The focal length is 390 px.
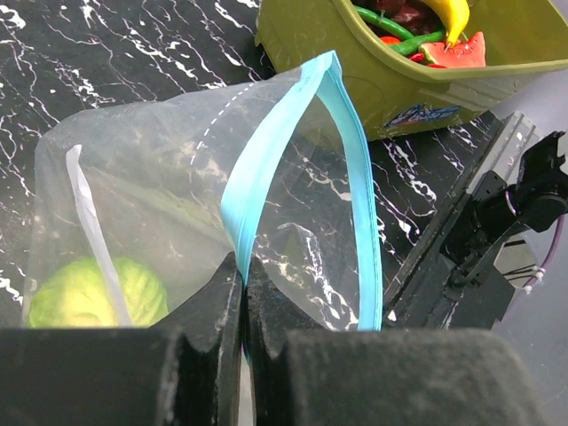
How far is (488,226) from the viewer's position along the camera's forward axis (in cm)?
53.1

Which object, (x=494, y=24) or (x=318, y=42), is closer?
(x=318, y=42)

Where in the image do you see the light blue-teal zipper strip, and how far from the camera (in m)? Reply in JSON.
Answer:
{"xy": [262, 168], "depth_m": 0.122}

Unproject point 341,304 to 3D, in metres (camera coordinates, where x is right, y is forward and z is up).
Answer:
(0.060, 0.416, -0.098)

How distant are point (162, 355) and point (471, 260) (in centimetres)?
54.6

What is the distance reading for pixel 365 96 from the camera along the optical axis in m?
0.40

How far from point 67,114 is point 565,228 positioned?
73.8cm

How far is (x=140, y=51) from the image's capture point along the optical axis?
449 mm

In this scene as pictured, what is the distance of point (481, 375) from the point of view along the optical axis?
3.4 centimetres

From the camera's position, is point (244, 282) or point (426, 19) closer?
point (244, 282)

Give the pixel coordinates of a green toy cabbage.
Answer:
(93, 293)

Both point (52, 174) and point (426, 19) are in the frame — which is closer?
point (52, 174)

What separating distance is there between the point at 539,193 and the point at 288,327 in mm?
478

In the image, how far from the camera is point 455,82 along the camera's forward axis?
403 millimetres

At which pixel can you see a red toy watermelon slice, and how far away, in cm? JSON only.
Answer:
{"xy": [461, 51], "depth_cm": 57.5}

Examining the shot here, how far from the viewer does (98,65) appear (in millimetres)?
418

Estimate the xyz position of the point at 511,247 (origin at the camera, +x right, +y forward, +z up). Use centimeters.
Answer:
(32.4, 57.6, -4.9)

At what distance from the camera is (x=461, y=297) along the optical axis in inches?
19.50

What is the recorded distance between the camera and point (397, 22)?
0.59 meters

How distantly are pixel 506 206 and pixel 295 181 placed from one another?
26.9cm
